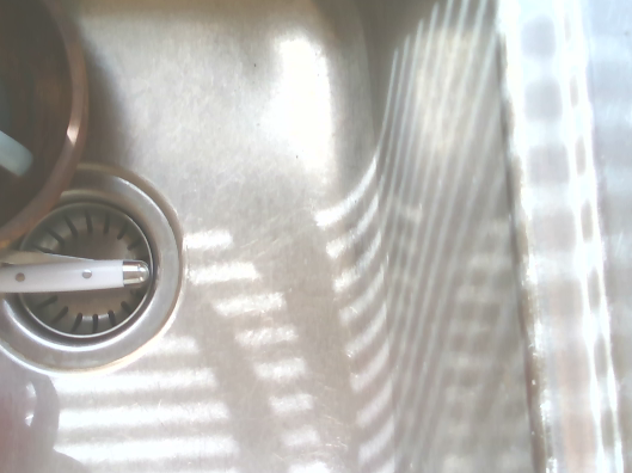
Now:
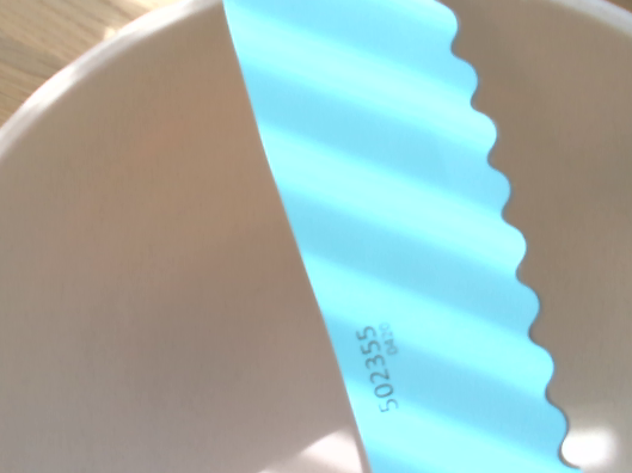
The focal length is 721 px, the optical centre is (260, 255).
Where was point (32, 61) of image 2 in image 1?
out of view
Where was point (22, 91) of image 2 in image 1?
out of view
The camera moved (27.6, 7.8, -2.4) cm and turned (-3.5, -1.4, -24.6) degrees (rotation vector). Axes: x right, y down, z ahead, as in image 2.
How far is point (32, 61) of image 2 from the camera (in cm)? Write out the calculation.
Match in image 1: out of view, so can't triangulate
Estimated depth ≈ 21.7 cm
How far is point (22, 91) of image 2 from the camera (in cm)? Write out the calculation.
Match in image 1: out of view, so can't triangulate
Estimated depth ≈ 21.7 cm
